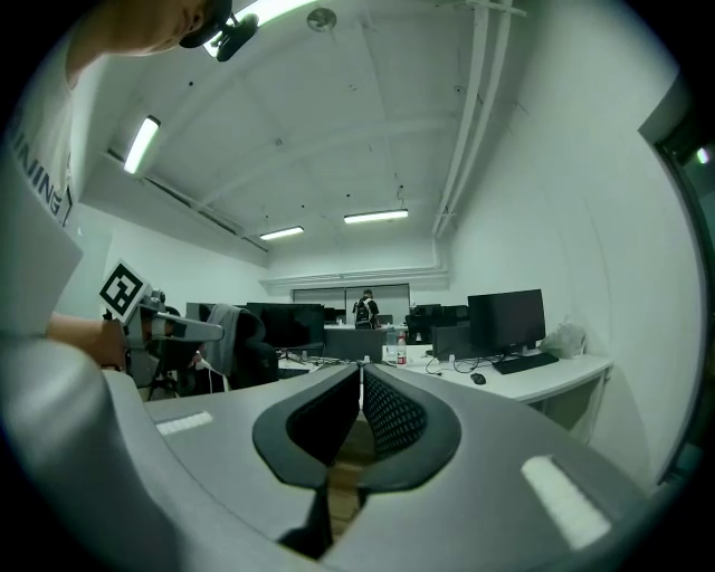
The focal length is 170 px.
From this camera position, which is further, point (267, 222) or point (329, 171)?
point (267, 222)

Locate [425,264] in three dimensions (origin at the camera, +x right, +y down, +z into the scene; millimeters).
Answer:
(1632, -459, 4079)

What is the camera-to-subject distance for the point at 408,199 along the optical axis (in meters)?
3.144

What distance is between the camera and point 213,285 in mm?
3355

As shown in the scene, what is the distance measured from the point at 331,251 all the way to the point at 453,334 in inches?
165.00

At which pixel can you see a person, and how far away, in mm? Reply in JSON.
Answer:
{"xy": [365, 308], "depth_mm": 3314}

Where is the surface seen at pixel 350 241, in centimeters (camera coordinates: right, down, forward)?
(-28.8, -114.5, 466.0)

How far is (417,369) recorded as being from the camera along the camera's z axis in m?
1.005

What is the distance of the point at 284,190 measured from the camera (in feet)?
9.685

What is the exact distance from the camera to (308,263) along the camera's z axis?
493.9 cm

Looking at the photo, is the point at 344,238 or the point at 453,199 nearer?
the point at 453,199

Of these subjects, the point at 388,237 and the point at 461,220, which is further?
the point at 388,237

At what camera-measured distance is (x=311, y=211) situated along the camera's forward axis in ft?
12.002

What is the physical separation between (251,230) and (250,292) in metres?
1.810

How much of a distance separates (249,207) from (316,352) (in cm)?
378.5

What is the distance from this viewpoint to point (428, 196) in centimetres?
306.0

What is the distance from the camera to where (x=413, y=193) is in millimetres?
3099

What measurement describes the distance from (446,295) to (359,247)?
8.596ft
